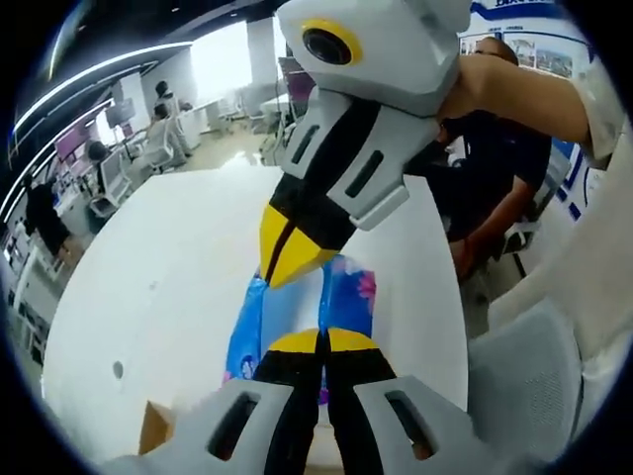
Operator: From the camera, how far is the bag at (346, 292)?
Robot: approximately 13.6 cm
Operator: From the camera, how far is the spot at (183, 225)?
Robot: approximately 45.9 cm
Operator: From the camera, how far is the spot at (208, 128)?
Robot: approximately 361.2 cm
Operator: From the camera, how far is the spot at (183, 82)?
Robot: approximately 307.3 cm
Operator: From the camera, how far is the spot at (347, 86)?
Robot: approximately 8.5 cm
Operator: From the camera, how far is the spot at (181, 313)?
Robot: approximately 29.2 cm
